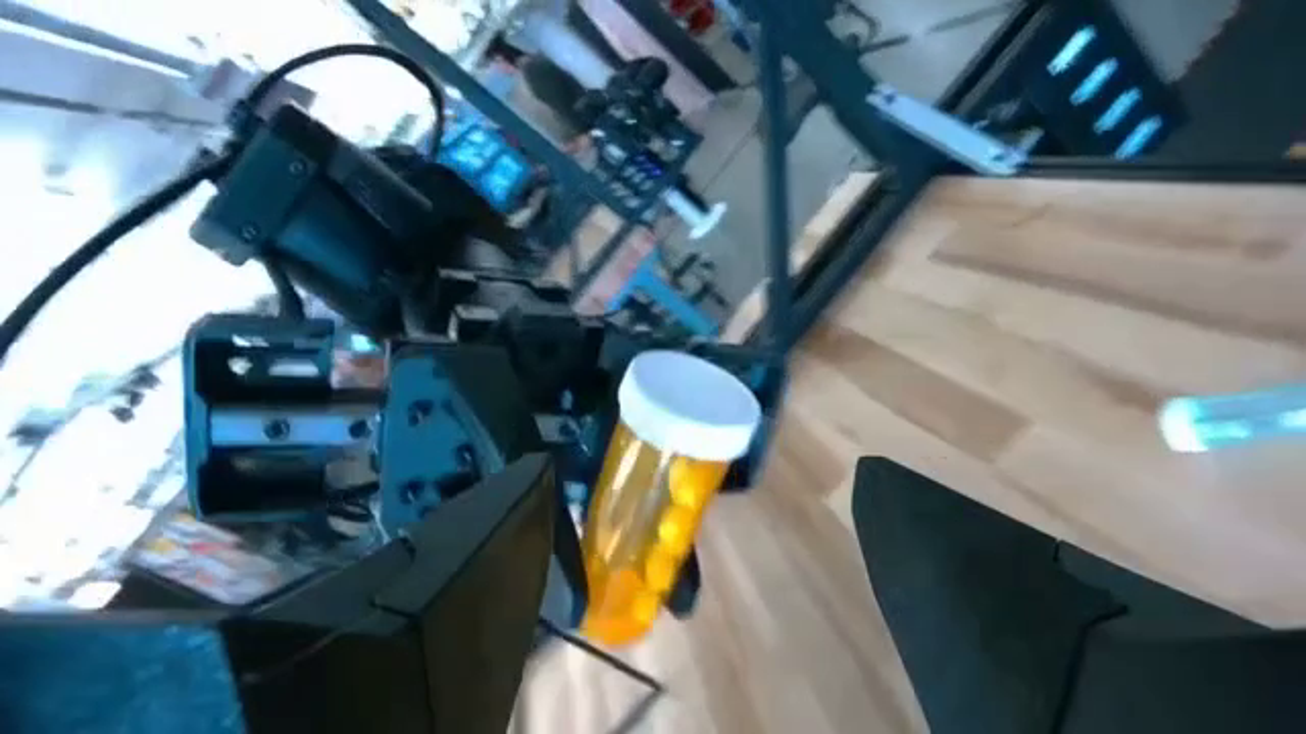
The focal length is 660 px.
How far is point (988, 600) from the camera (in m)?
0.073
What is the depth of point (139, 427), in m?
4.118
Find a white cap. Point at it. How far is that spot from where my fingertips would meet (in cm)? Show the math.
Where the fingertips would meet: at (718, 488), depth ~ 11.0 cm
White cap: at (690, 410), depth ~ 13.3 cm
Ahead = object depth - fingertip depth = 13.3 - 11.0 = 2.3 cm
Right of the fingertips ~ -0.3 cm
Down from the fingertips ~ -1.1 cm
Distance = sqrt(ahead**2 + right**2 + down**2) = sqrt(2.3**2 + (-0.3)**2 + (-1.1)**2) = 2.6 cm
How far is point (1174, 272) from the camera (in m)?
0.388
